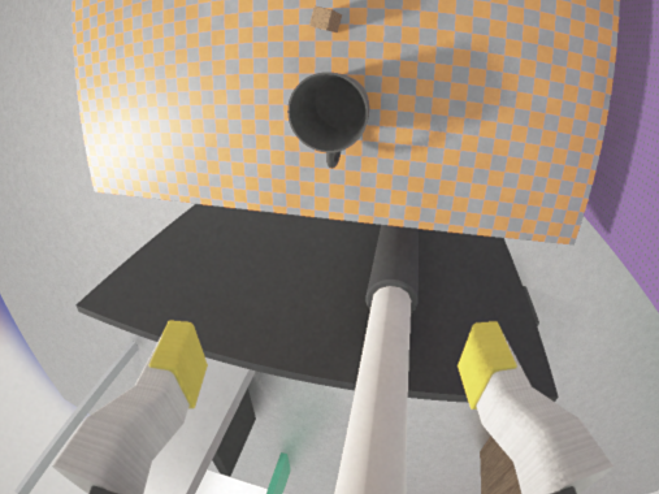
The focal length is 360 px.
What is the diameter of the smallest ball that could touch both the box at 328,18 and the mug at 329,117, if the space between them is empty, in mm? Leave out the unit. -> 53
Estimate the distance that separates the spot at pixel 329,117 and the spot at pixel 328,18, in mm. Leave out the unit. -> 149
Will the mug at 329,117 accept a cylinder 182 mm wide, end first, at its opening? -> No
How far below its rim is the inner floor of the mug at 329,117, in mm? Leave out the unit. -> 87
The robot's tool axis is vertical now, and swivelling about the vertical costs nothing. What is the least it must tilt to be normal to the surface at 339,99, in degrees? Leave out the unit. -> 0
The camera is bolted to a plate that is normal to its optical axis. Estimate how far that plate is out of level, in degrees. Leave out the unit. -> 33
